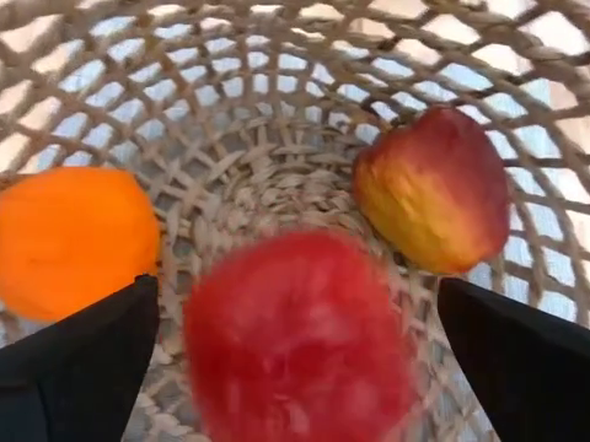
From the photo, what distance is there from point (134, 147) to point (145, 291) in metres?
0.16

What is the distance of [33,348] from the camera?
62mm

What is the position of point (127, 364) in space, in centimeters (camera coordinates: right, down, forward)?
(-3.6, 3.1, 8.3)

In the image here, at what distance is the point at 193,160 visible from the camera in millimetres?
242

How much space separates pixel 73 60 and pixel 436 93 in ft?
0.59

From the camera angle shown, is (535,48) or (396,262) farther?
(396,262)

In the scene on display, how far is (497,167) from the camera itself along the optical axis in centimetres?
20.8

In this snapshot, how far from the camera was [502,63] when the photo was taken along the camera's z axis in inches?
7.28

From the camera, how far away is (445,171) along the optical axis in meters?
0.20

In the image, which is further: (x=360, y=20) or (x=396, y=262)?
(x=396, y=262)

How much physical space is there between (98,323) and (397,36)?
0.610ft

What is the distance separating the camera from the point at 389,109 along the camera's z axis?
248mm

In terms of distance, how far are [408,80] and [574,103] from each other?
0.08m

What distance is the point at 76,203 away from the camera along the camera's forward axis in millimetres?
160

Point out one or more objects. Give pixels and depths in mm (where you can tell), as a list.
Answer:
- red-yellow apple (436, 184): 196 mm
- red apple (295, 338)

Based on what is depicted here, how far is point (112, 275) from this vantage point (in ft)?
0.53

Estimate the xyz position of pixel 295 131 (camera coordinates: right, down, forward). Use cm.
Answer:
(0.0, -5.9, 26.4)

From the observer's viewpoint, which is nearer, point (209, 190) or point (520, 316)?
point (520, 316)
